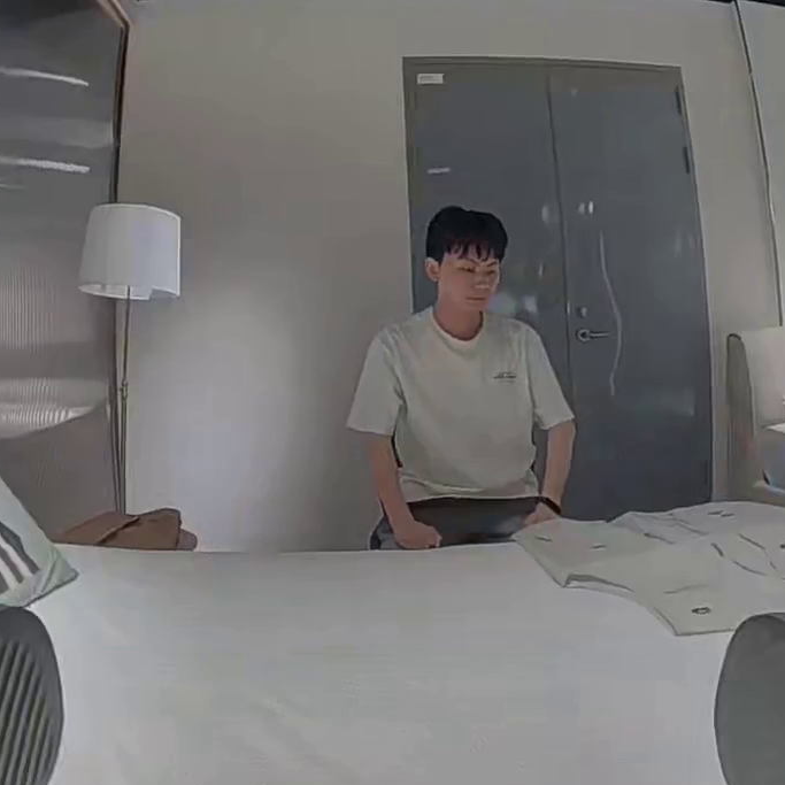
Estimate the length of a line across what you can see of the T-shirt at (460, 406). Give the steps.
Real span: about 39.7 cm
Edge pixels: (458, 339), (463, 495)
Span in pixels = sqrt((463 - 458)^2 + (495 - 339)^2) = 156 px
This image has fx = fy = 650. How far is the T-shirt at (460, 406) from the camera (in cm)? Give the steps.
Distance from the camera = focal length * real span / span in pixels = 650 * 39.7 / 156 = 165.4 cm
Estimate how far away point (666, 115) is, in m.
3.022
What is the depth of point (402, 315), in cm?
286.5
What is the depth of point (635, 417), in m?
2.904
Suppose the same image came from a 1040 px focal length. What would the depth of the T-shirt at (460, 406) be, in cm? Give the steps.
Distance from the camera = focal length * real span / span in pixels = 1040 * 39.7 / 156 = 264.7 cm
